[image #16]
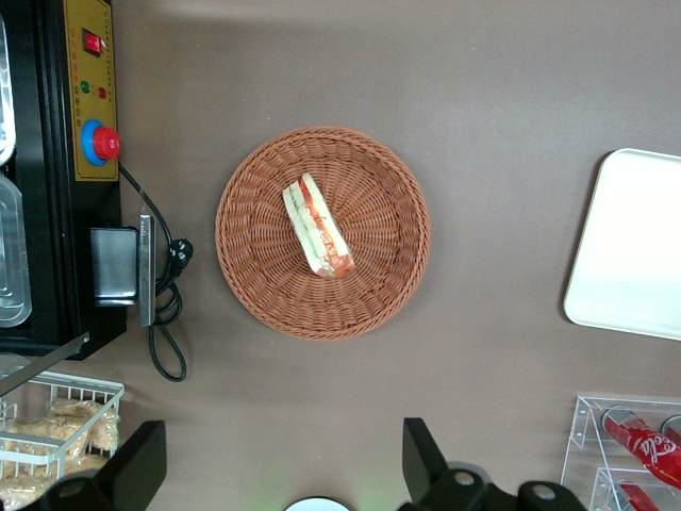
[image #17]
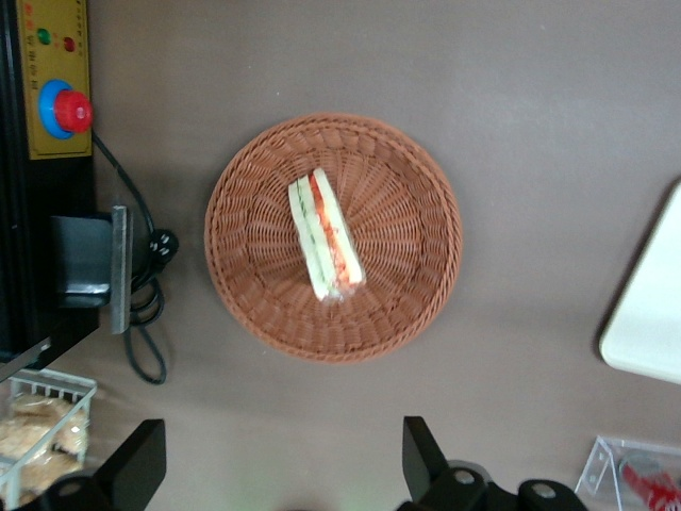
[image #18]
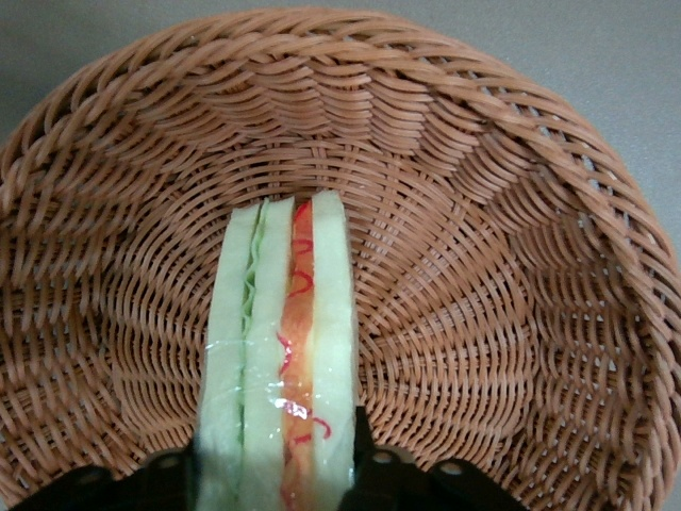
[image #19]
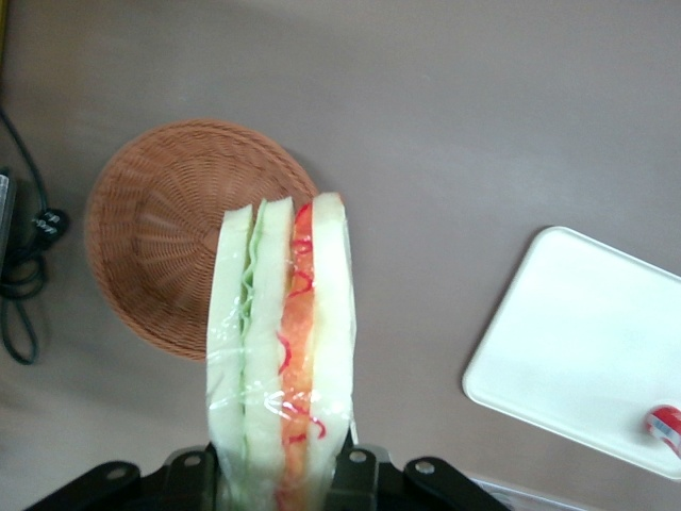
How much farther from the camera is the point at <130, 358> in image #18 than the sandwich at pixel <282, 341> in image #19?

2.8 in.

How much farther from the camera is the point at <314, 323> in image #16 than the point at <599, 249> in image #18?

17.7 in.

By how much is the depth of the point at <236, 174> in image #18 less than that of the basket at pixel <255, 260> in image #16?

16.9 in.

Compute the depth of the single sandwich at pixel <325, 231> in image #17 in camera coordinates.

16.7 in.

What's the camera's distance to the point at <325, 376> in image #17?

22.6 in.

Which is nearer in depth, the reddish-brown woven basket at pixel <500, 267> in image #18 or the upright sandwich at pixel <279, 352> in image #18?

The upright sandwich.

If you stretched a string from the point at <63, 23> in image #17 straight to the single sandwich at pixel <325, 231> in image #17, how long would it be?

13.0 in.

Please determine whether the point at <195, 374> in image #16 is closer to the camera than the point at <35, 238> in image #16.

No.

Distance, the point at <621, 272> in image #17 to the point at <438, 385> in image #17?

10.9 in.

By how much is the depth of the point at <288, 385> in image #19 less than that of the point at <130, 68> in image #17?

13.5 in.

